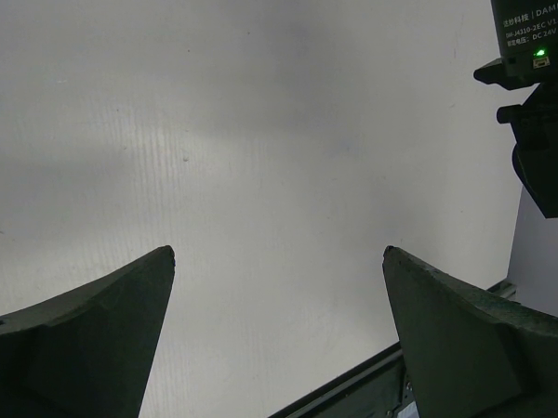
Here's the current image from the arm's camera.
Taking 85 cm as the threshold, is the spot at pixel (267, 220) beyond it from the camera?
no
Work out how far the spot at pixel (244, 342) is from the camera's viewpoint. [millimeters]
about 371 mm
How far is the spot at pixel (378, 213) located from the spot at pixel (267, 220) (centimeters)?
about 16.6 cm
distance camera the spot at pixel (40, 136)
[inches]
about 9.2 in
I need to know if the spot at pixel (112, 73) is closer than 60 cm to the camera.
yes
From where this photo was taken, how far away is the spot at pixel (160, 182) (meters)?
about 0.286 m
